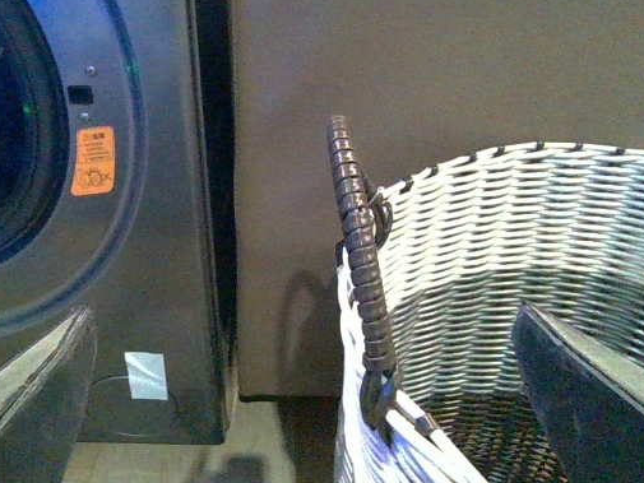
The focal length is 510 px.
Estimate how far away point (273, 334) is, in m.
0.536
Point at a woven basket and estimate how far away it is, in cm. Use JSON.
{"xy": [550, 226], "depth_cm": 43.6}
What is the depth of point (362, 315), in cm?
19.1
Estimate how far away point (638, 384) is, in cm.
7.3
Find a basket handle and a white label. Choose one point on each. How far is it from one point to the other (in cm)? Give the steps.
Basket handle: at (362, 226), depth: about 20.0 cm
White label: at (144, 366), depth: about 52.8 cm
Difference across the image: about 22.3 cm
Depth difference = 52.8 - 20.0 = 32.8 cm
Total distance = sqrt(difference across the image^2 + depth difference^2) = sqrt(22.3^2 + 32.8^2) = 39.7 cm
